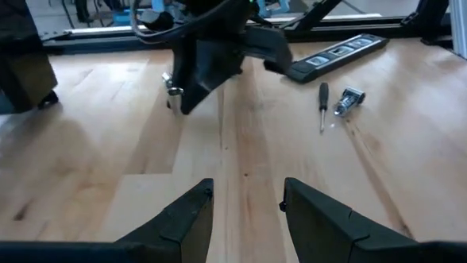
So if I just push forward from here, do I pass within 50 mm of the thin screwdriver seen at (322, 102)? No.
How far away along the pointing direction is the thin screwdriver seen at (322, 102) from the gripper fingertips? Approximately 200 mm.
